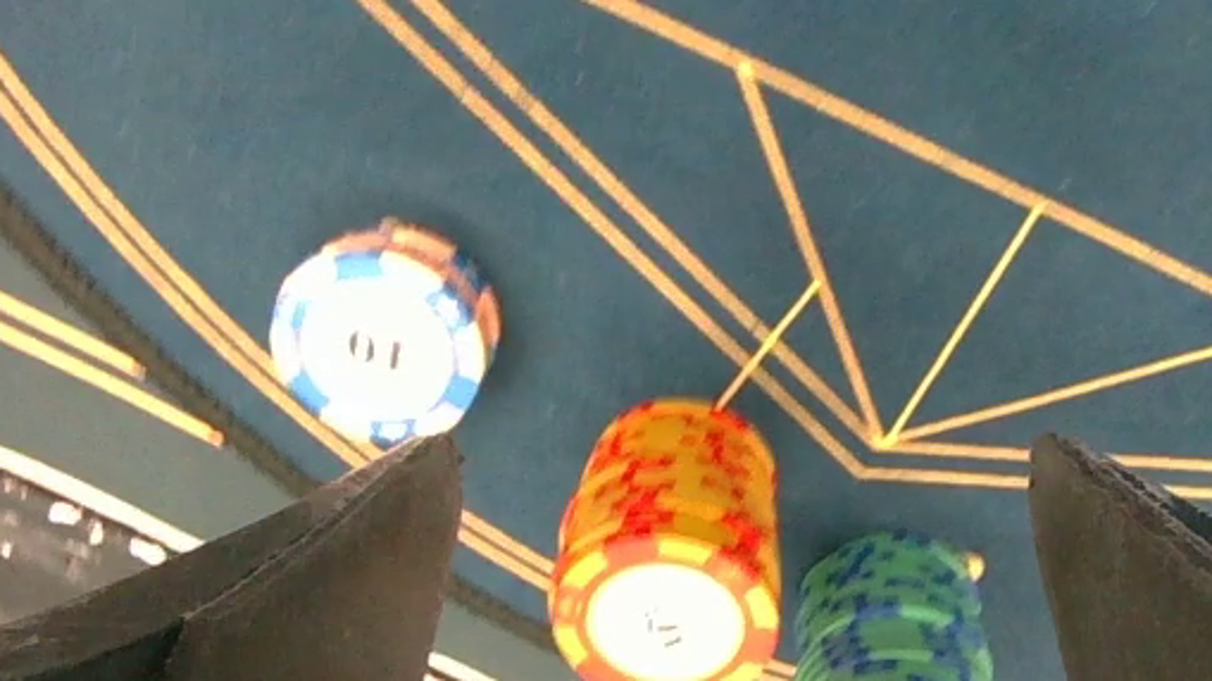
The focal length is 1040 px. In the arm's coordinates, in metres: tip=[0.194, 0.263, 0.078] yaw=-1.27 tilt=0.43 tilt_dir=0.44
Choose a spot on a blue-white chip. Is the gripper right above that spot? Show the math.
Blue-white chip: at (377, 341)
Where the gripper would land: (759, 343)
Offset right in the image ≈ -0.071 m
Offset up in the image ≈ 0.005 m
Image right, in the arm's axes = (cos(yaw), sin(yaw)) = (cos(-1.27), sin(-1.27)) = (0.296, -0.955)
Image up, in the arm's axes = (-sin(yaw), cos(yaw)) = (0.955, 0.296)
Move = offset right × image right + offset up × image up = -0.071 × (0.296, -0.955) + 0.005 × (0.955, 0.296) = (-0.016, 0.069) m
New position = tip + move = (0.194, 0.263) + (-0.016, 0.069) = (0.178, 0.332) m
Distance to move = √((-0.016)² + 0.069²) = 0.071 m
Lined up (within 0.02 m)? 0.071 ≥ 0.02, so no
